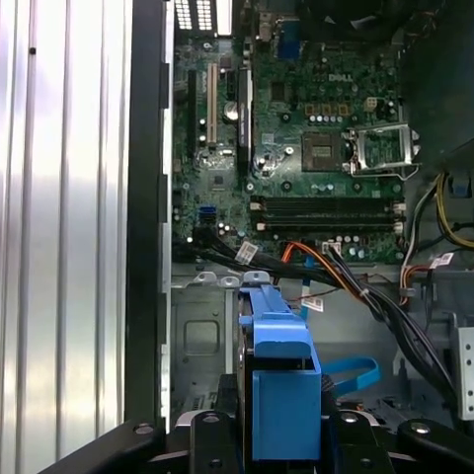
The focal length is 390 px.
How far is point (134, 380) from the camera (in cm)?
23.6
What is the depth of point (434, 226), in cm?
42.5
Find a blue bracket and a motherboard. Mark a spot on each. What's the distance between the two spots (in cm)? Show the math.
Blue bracket: pixel (355, 384), depth ≈ 22.7 cm
Motherboard: pixel (290, 132), depth ≈ 41.8 cm
Difference in the image plane ≈ 20.1 cm
Depth difference = 41.8 − 22.7 = 19.1 cm
Straight-line distance = √(difference in the image plane² + depth difference²) = √(20.1² + 19.1²) = 27.7 cm
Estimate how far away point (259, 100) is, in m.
0.420
